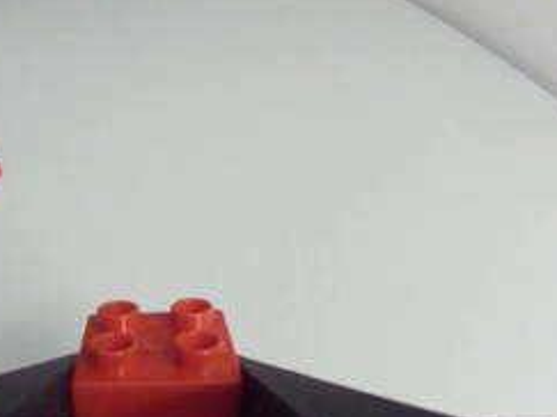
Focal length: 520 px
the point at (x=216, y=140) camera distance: 0.33 m
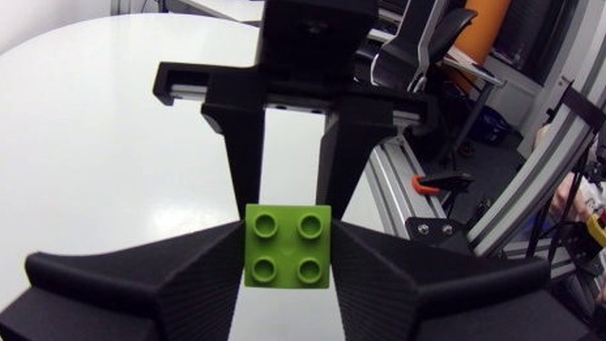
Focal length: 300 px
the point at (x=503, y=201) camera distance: 0.22 m
